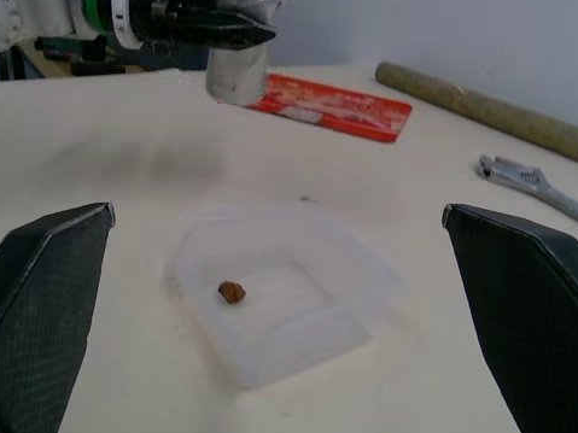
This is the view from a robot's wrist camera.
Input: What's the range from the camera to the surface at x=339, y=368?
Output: 280 mm
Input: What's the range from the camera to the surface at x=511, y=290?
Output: 82 mm
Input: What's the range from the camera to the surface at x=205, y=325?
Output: 291 mm
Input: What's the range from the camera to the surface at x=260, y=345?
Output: 284 mm
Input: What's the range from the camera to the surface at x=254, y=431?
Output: 237 mm
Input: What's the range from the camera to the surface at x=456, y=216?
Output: 100 mm
